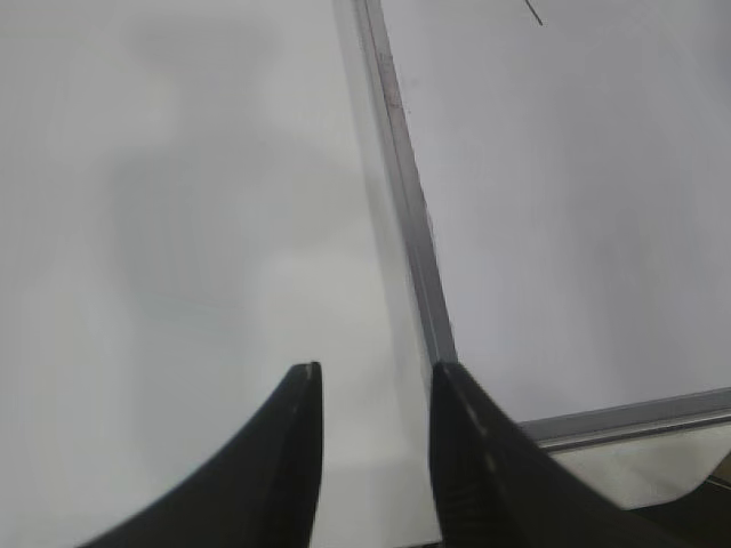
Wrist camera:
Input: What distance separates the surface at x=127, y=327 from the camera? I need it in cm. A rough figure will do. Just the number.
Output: 35
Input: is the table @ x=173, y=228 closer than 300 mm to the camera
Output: nope
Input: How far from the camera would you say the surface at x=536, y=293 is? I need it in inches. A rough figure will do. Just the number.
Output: 13
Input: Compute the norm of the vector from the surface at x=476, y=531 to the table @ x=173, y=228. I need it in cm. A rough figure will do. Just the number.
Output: 33
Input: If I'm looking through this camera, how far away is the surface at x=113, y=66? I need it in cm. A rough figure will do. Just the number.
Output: 41
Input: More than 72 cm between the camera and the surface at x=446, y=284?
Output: nope
